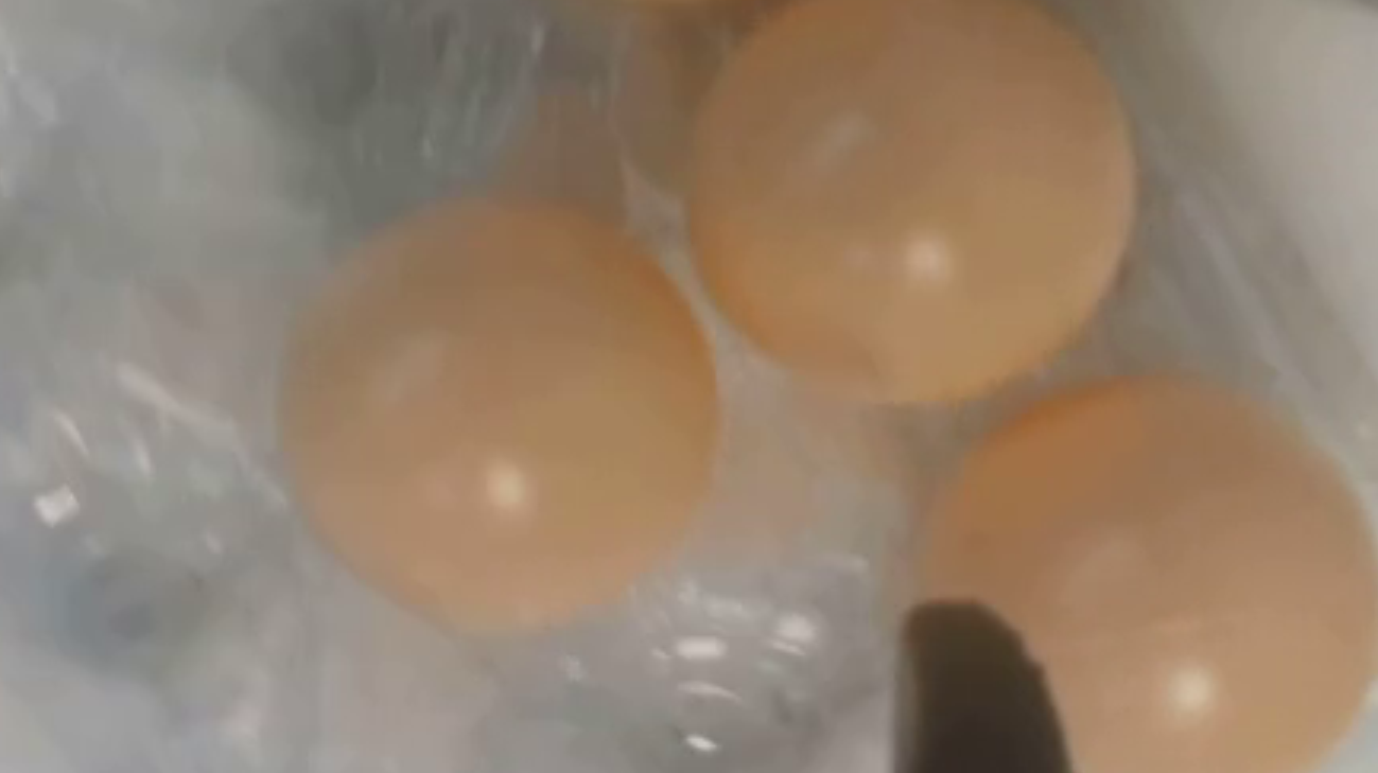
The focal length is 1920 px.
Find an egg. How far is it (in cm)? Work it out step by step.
Pixel: (1153, 526)
Opposite edges: (1027, 410), (1320, 759)
Size in pixels = sqrt((1320 - 1027)**2 + (759 - 410)**2) = 456 px
Actual size ~ 4.3 cm
Depth = focal length * actual size / size in pixels = 1920 * 4.3 / 456 = 18.1 cm
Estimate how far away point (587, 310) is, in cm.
17.6
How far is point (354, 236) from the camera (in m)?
0.226
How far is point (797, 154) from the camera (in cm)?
17.7
